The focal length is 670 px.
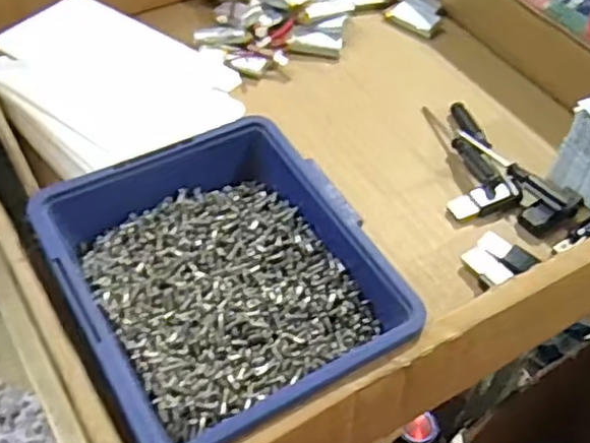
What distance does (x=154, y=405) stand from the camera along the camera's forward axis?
0.836 ft

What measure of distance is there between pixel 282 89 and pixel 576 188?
0.200 meters

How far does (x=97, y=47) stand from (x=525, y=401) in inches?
34.38

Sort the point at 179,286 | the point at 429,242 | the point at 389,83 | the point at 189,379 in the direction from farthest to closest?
the point at 389,83
the point at 429,242
the point at 179,286
the point at 189,379

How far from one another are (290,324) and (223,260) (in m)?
0.047

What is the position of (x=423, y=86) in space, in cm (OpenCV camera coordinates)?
(8.7, -9.1, 45.2)

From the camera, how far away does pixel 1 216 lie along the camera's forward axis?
0.302 metres

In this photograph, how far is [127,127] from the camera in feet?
1.205

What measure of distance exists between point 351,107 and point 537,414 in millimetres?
765

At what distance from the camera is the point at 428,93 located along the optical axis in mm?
448

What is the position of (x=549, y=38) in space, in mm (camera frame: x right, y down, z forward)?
(170, -122, 443)

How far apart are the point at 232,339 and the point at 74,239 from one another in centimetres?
8.7

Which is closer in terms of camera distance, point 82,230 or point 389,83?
point 82,230

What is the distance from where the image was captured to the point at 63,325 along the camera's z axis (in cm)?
26.7

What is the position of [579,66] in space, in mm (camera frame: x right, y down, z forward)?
(184, -101, 431)

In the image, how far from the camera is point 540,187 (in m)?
0.379

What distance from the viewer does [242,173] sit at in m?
0.340

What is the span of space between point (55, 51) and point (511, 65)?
1.023 feet

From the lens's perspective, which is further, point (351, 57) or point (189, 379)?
point (351, 57)

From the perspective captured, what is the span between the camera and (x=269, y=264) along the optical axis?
314 mm

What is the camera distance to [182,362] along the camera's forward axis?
0.279m

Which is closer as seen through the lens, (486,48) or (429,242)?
(429,242)

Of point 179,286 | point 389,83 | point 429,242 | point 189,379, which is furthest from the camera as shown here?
point 389,83
